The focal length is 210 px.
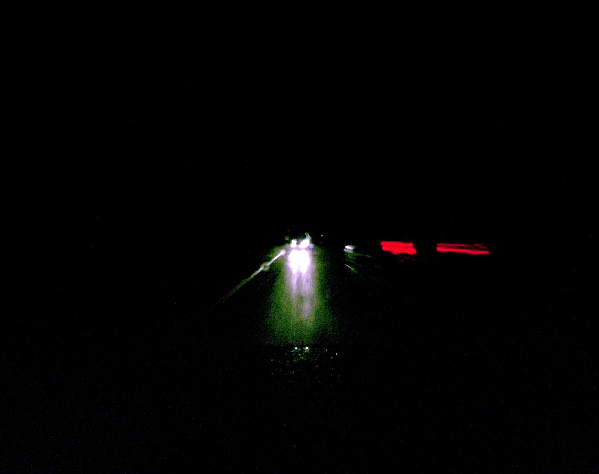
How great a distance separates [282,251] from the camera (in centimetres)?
2421

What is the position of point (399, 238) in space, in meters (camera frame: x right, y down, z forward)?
(2.47, -0.01, 5.25)

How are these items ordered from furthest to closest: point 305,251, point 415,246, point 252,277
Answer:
point 305,251 > point 252,277 > point 415,246

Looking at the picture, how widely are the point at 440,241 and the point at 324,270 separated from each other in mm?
6940

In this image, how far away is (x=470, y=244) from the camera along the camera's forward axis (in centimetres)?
408

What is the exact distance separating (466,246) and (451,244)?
0.34m

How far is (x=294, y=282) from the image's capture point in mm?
7897

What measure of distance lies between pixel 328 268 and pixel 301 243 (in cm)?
2081

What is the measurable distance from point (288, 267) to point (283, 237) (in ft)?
212

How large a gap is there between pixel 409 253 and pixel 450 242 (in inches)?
34.1

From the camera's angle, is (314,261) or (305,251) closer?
(314,261)

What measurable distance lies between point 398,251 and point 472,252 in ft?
4.84

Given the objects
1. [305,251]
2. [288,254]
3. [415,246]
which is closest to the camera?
[415,246]

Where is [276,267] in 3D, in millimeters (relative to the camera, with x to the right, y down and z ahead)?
(-1392, 1628, 12349)

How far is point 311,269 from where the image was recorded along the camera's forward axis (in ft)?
36.0

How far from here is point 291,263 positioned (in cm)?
1408

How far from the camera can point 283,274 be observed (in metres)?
10.0

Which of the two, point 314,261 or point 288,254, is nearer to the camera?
point 314,261

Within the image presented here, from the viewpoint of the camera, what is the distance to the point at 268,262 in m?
13.6

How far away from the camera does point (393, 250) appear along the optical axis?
219 inches

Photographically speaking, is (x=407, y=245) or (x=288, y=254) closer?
(x=407, y=245)

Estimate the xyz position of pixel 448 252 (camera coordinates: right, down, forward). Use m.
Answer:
(2.82, 0.26, 4.01)

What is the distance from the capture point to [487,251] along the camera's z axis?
4085mm
